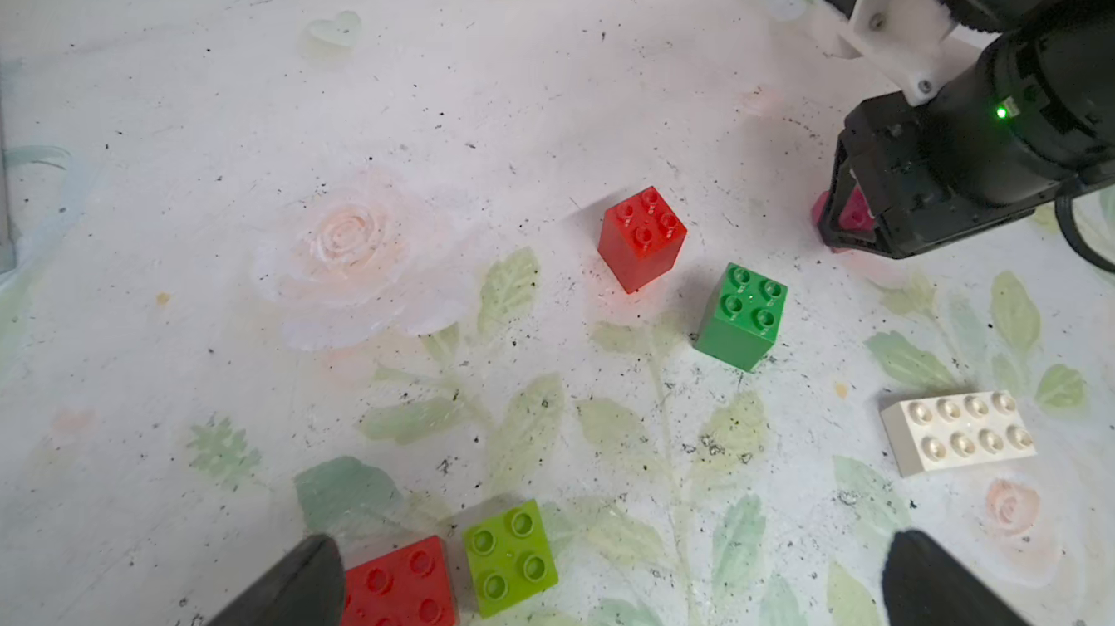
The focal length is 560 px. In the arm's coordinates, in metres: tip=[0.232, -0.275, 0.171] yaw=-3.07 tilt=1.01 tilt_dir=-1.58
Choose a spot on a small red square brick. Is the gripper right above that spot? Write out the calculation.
Small red square brick: at (641, 238)
Spot straight below the gripper: (574, 591)
Gap right in the image ~ 0.025 m
Gap up in the image ~ 0.143 m
Image right, in the arm's axes = (cos(yaw), sin(yaw)) = (cos(-3.07), sin(-3.07)) = (-0.997, -0.072)
Image up, in the arm's axes = (-sin(yaw), cos(yaw)) = (0.072, -0.997)
Move = gap right * image right + gap up * image up = 0.025 * (-0.997, -0.072) + 0.143 * (0.072, -0.997) = (-0.015, -0.144) m
Target = tip + move = (0.232, -0.275) + (-0.015, -0.144) = (0.217, -0.419) m
Length of the move = sqrt((-0.015)**2 + (-0.144)**2) = 0.145 m
Lined up (within 0.02 m)? 0.145 >= 0.02, so no
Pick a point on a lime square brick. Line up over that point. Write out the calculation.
Lime square brick: at (508, 543)
Spot straight below the gripper: (574, 591)
Gap right in the image ~ -0.027 m
Gap up in the image ~ 0.016 m
Image right, in the arm's axes = (cos(yaw), sin(yaw)) = (cos(-3.07), sin(-3.07)) = (-0.997, -0.072)
Image up, in the arm's axes = (-sin(yaw), cos(yaw)) = (0.072, -0.997)
Move = gap right * image right + gap up * image up = -0.027 * (-0.997, -0.072) + 0.016 * (0.072, -0.997) = (0.028, -0.014) m
Target = tip + move = (0.232, -0.275) + (0.028, -0.014) = (0.260, -0.289) m
Length of the move = sqrt(0.028**2 + (-0.014)**2) = 0.031 m
Lined up to begin with (within 0.02 m)? 0.031 >= 0.02, so no
